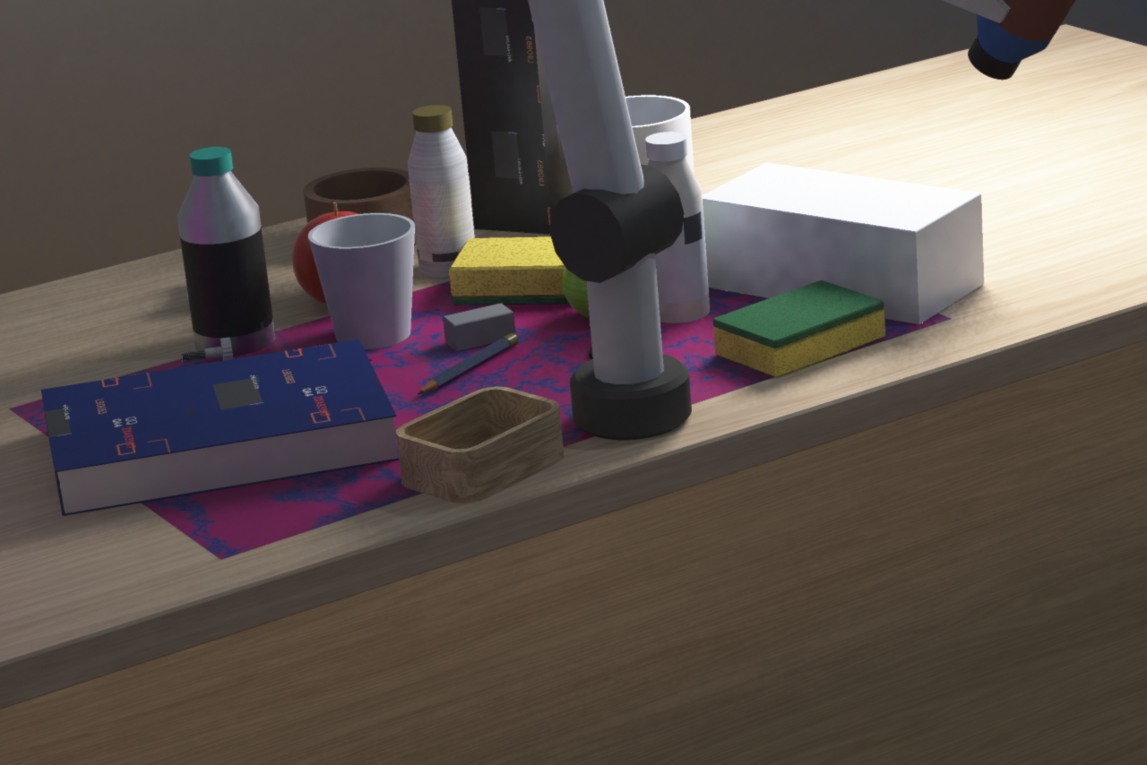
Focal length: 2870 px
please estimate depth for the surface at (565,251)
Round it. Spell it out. One hundred eighty-nine centimetres.
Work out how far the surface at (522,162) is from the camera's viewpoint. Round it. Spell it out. Two hundred thirty-one centimetres.
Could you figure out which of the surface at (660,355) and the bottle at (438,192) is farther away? The bottle at (438,192).
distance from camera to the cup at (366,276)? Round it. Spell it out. Two hundred eight centimetres.
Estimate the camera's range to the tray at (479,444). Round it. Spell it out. One hundred eighty-three centimetres.
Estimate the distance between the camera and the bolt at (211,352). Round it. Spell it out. Two hundred ten centimetres.
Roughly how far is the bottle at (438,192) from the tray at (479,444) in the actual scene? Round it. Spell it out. Forty-three centimetres.
